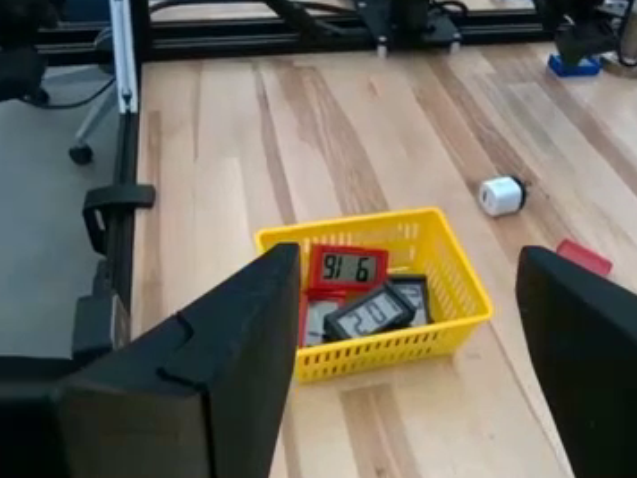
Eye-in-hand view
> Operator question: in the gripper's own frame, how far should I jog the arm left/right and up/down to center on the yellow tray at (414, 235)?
right 35 millimeters / down 164 millimeters
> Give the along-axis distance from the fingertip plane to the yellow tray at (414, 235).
338 millimeters
